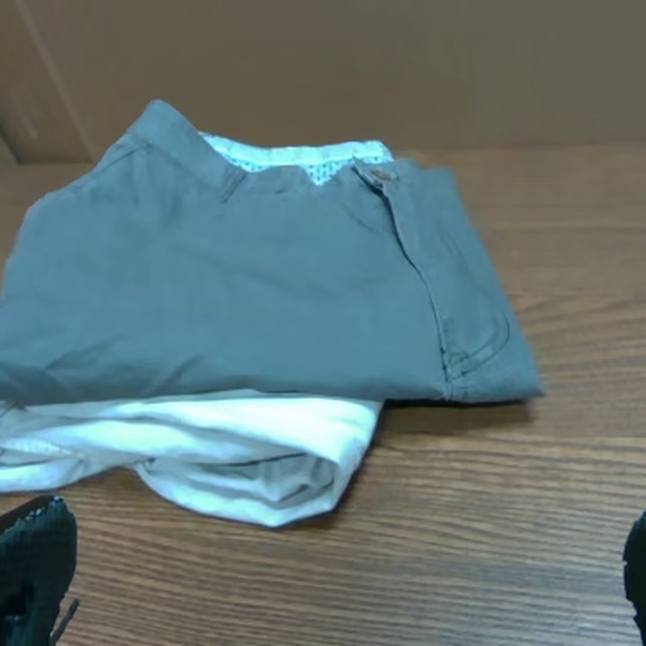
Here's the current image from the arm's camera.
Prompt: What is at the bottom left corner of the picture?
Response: A black gripper finger

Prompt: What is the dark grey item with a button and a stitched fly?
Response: Folded trousers or shorts

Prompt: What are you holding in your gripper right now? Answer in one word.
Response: Nothing

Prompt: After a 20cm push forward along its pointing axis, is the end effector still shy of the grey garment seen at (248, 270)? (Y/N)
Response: Y

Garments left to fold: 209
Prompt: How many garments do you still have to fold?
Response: 209 garments

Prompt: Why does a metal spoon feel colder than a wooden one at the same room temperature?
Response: Metal conducts heat away from your hand faster than wood does.

